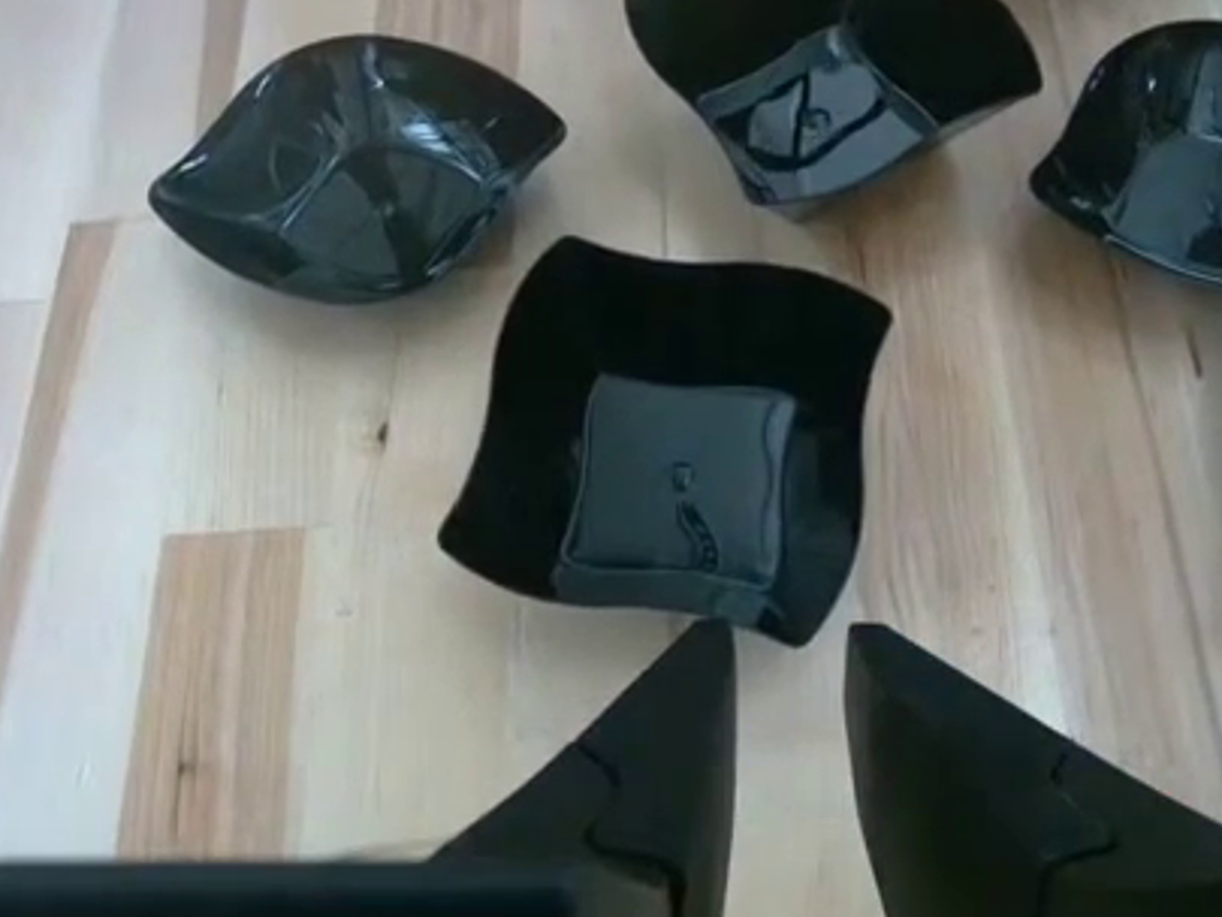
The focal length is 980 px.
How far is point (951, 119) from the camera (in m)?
0.25
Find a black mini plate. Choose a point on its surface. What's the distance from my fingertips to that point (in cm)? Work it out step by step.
Where the fingertips would meet: at (787, 660), depth ≈ 10.9 cm
Black mini plate: at (357, 167), depth ≈ 26.2 cm
Forward = object depth - fingertip depth = 26.2 - 10.9 = 15.3 cm
Right of the fingertips ≈ -10.0 cm
Down from the fingertips ≈ -10.6 cm
Straight-line distance = √(forward² + right² + down²) = √(15.3² + (-10.0)² + (-10.6)²) = 21.1 cm
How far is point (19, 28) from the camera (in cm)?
31.2
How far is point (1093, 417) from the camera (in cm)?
24.9
